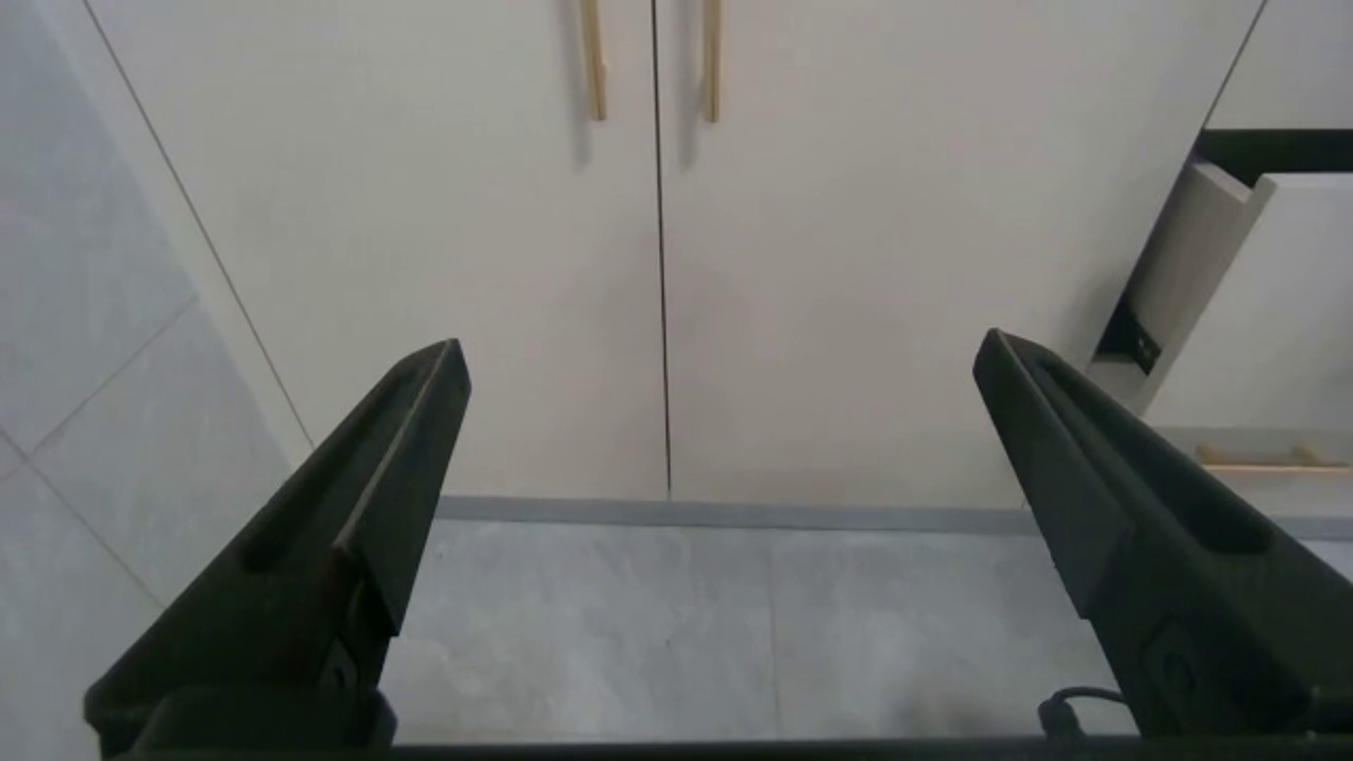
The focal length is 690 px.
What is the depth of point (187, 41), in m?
0.49
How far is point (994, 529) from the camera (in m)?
0.86
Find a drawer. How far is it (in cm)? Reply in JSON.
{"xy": [1237, 299], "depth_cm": 49.8}
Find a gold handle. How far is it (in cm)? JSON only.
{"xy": [599, 94], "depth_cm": 47.4}
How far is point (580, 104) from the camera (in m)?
0.51
